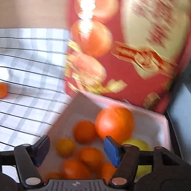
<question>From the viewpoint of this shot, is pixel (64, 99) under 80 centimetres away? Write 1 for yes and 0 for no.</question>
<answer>1</answer>
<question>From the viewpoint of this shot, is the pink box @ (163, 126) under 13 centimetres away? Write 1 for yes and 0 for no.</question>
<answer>0</answer>
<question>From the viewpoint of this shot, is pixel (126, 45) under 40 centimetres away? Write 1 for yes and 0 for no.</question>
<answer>1</answer>
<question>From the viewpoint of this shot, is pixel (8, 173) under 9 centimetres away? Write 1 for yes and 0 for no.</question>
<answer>0</answer>
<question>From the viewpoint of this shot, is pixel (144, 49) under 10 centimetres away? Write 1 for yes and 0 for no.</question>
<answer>0</answer>
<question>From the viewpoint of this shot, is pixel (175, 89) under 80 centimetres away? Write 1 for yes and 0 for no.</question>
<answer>1</answer>
